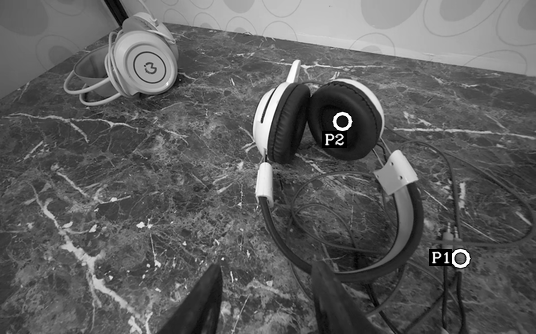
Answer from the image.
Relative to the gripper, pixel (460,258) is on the right.
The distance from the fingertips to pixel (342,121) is 18.9 centimetres.
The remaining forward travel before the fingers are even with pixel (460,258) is 6.9 centimetres.
